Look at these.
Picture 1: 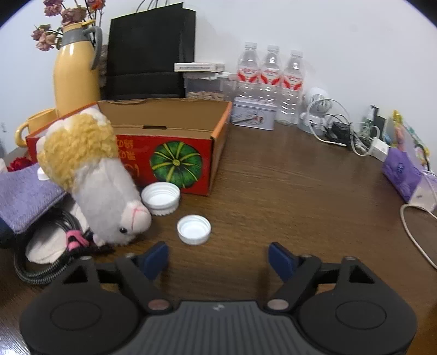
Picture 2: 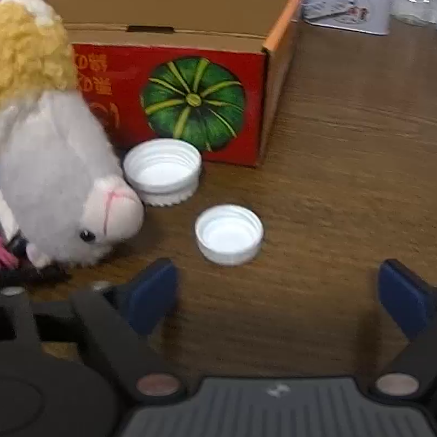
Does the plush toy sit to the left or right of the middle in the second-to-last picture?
left
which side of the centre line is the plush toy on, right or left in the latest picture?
left
